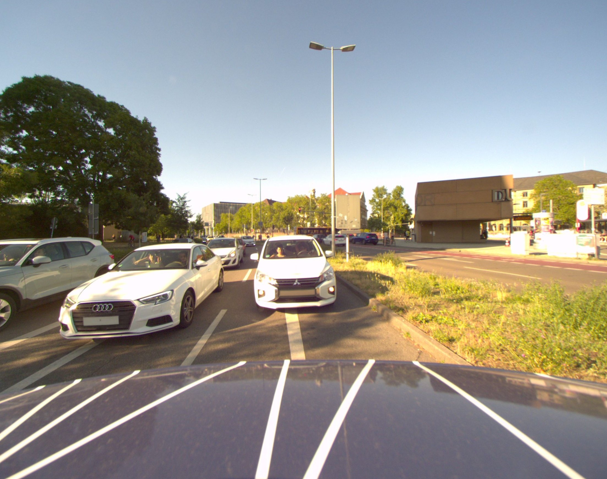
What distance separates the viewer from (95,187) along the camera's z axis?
26184 mm

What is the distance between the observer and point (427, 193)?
1229 inches

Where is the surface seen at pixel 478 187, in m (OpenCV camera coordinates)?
(19.50, -5.81, 29.34)

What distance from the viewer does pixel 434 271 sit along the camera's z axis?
442 inches

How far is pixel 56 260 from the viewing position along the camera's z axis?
532cm

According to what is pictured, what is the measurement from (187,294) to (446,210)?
3259cm

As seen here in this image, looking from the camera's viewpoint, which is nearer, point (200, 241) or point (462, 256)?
point (462, 256)

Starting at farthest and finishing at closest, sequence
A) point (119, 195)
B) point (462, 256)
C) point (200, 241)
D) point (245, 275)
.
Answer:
point (200, 241), point (119, 195), point (462, 256), point (245, 275)

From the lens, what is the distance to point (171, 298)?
3.79 m

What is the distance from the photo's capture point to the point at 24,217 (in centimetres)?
996

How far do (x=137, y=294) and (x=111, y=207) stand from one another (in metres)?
28.0

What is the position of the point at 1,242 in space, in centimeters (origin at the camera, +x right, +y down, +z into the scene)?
(-3328, 31, 2533)

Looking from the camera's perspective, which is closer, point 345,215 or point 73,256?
point 73,256

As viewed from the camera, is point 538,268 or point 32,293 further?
point 538,268

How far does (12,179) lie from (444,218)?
116 ft

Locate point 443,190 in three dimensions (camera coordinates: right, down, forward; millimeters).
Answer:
(16397, -5841, 30588)

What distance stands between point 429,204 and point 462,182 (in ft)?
13.2

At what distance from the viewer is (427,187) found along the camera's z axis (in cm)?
3123

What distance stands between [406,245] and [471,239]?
9.36 m

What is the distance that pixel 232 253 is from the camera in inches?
441

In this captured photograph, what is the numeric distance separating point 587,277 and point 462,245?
71.2 feet

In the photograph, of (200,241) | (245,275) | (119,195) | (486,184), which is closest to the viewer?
(245,275)

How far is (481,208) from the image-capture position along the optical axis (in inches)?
1154
